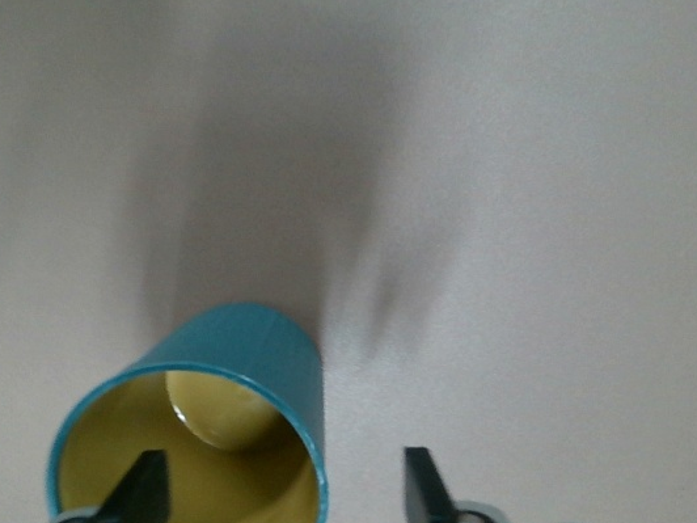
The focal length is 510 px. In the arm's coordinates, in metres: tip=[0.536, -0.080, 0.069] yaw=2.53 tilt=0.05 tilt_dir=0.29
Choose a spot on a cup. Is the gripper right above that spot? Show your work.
Cup: at (224, 397)
Spot straight below the gripper: (298, 389)
Gap right in the image ≈ -0.031 m
Gap up in the image ≈ 0.001 m
Image right, in the arm's axes = (cos(yaw), sin(yaw)) = (cos(2.53), sin(2.53)) = (-0.819, 0.574)
Image up, in the arm's axes = (-sin(yaw), cos(yaw)) = (-0.574, -0.819)
Move = gap right · image right + gap up · image up = -0.031 · (-0.819, 0.574) + 0.001 · (-0.574, -0.819) = (0.025, -0.019) m
Target = tip + move = (0.536, -0.080) + (0.025, -0.019) = (0.561, -0.099) m
Distance to move = √(0.025² + (-0.019)²) = 0.031 m
Lined up (within 0.02 m)? 0.031 ≥ 0.02, so no
